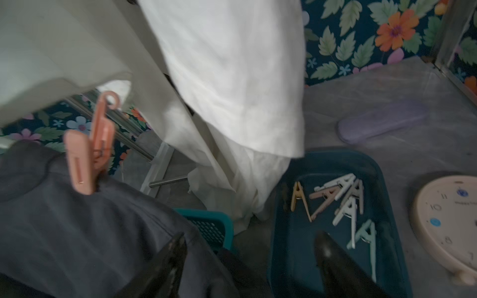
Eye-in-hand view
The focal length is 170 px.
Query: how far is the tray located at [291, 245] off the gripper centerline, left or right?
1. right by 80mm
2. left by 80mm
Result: 1
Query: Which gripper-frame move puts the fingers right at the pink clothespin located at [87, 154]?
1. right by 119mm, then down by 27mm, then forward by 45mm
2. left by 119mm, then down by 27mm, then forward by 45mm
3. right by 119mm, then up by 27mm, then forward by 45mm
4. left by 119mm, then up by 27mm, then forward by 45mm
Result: 4
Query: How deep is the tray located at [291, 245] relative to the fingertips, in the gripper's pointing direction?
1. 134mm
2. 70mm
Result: 1
